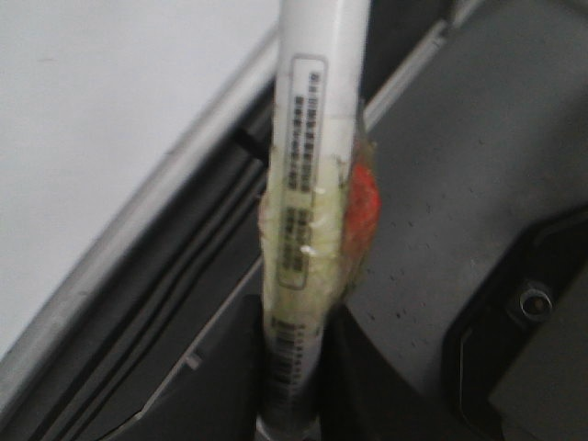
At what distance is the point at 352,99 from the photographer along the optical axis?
78 mm

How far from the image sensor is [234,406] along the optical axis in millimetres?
68

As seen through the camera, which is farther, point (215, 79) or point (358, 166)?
point (215, 79)

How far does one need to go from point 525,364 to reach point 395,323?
0.29 meters

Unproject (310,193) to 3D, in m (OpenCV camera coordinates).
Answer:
(0.003, -0.002, 0.081)

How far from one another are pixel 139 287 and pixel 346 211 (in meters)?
0.32

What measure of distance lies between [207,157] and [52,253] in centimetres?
9.5

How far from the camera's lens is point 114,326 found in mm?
385

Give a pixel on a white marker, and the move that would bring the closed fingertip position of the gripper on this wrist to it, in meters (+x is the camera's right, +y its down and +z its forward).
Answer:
(308, 184), offset (0.003, -0.036, -0.036)

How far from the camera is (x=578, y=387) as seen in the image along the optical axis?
2.062 ft

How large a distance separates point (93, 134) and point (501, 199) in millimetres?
926

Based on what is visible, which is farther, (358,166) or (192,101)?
(192,101)

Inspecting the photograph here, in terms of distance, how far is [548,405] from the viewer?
0.65 m

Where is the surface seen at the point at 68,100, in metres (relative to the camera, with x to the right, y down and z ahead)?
(-0.103, -0.046, 0.209)

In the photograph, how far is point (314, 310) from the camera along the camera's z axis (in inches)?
3.59

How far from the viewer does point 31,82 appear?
0.649 ft

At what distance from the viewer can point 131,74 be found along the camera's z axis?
219mm
